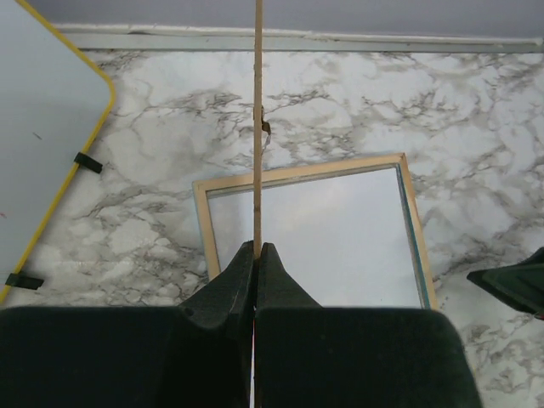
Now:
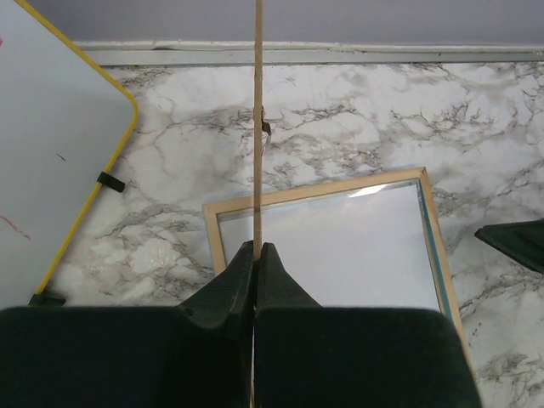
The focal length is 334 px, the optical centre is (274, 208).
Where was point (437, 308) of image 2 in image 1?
[407, 283]
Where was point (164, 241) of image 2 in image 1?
[143, 222]
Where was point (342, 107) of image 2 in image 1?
[316, 93]
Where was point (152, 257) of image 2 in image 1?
[131, 238]
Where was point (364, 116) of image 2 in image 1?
[337, 101]
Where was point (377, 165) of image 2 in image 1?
[350, 148]
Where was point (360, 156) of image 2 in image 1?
[334, 140]
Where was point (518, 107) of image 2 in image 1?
[481, 95]
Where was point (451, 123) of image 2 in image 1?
[419, 109]
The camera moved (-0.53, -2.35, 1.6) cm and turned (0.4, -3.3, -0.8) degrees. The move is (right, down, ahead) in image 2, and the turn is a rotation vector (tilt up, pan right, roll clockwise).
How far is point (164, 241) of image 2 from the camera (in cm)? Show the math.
Same point in image 1: (143, 222)
Lens distortion: small
Without the rotation = (143, 222) rotated by (-0.4, 3.3, 0.8) degrees = (165, 222)
Shift in y = 222 − 241 = -19 px
Pixels from centre = 222 − 208 = 14 px
Depth = (focal length × move down − pixels from centre × move ahead) / shift = (334 × (-2.35) − 14 × 1.6) / (-19) = (-784.9 − 22.4) / (-19) = -807.3 / (-19) = 42.5 cm
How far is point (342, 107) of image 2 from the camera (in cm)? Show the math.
Same point in image 1: (316, 93)
Lens distortion: small
Without the rotation = (316, 93) rotated by (-0.4, 3.3, 0.8) degrees = (337, 95)
Shift in y = 95 − 107 = -12 px
Pixels from centre = 95 − 208 = -113 px
Depth = (focal length × move down − pixels from centre × move ahead) / shift = (334 × (-2.35) − (-113) × 1.6) / (-12) = (-784.9 − (-180.8)) / (-12) = -604.1 / (-12) = 50.3 cm
